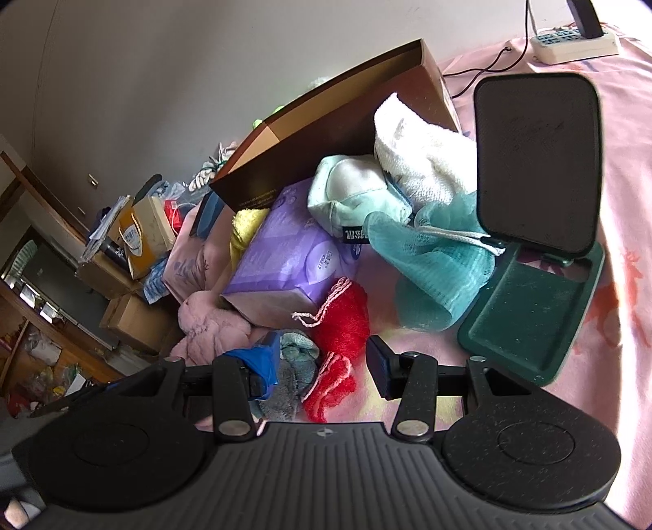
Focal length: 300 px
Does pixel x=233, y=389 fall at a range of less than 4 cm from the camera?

nope

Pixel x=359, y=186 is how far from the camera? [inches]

9.3

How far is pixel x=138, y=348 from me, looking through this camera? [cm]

117.7

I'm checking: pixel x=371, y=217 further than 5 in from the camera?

yep

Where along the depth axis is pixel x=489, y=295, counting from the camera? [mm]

172

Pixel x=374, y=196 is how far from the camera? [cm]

22.7

